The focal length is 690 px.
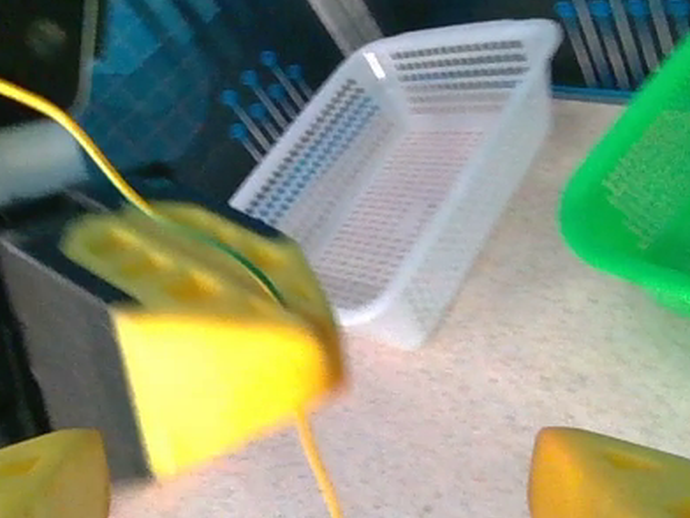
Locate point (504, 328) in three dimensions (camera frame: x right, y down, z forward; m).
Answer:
(0.126, 0.054, 0.560)

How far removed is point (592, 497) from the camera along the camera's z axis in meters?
0.08

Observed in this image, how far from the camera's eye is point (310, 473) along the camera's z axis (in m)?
0.57

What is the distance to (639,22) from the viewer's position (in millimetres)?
610

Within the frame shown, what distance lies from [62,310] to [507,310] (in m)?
0.48

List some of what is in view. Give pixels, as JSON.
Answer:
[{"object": "yellow cable", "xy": [331, 517]}]

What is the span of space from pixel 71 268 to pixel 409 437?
44.3cm

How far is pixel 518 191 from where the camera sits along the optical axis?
2.139 ft

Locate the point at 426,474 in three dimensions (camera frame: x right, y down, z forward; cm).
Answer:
(5.8, 15.5, 51.3)

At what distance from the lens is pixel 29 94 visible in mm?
148

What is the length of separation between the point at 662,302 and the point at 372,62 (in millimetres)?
420

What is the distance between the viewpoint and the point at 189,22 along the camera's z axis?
0.78 m

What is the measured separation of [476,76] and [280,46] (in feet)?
0.90

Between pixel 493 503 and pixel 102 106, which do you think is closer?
pixel 493 503

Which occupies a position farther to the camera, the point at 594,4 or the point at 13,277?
the point at 594,4

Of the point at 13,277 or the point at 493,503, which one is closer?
the point at 13,277

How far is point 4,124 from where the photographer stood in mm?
151

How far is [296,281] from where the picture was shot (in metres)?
0.14
